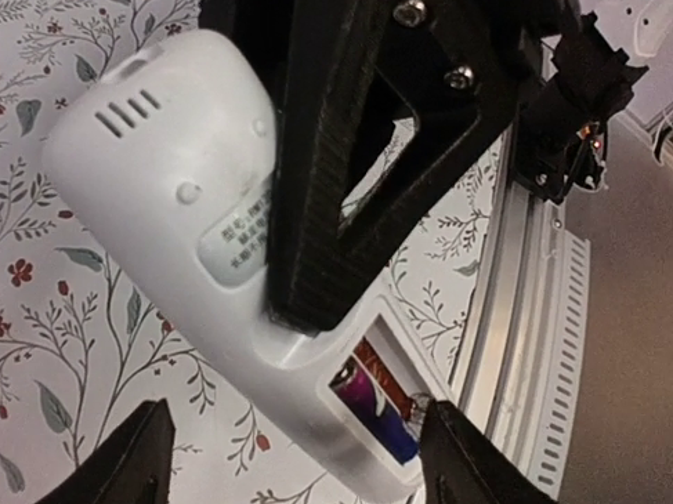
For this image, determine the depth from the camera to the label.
About 7.8 cm

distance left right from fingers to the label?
1.1 cm left

